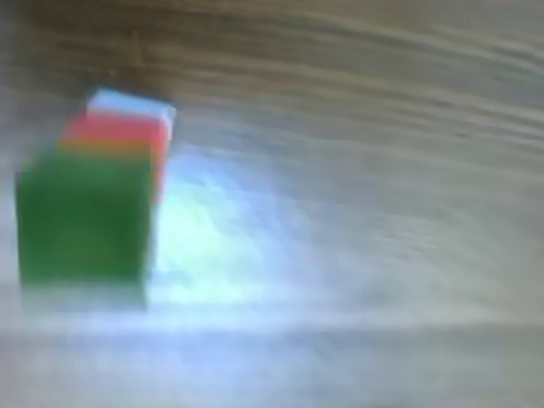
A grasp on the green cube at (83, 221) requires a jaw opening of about 2.7 cm.
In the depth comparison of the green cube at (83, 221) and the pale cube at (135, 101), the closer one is the green cube.
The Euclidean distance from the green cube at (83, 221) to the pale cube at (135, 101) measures 9.9 cm.
